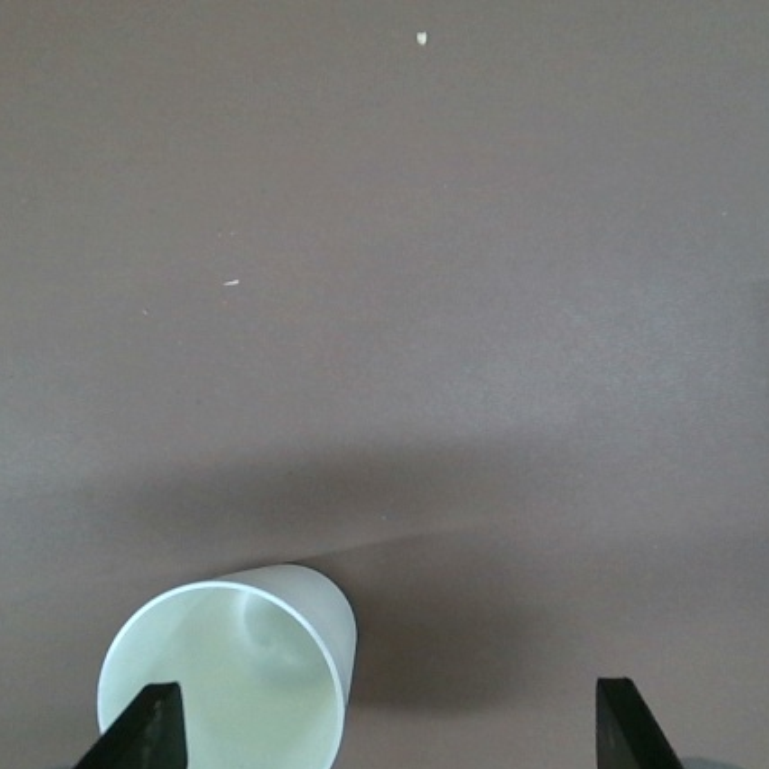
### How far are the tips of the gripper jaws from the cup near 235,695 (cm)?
12.7

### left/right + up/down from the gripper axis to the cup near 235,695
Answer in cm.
6.4 to the left and 5.1 down

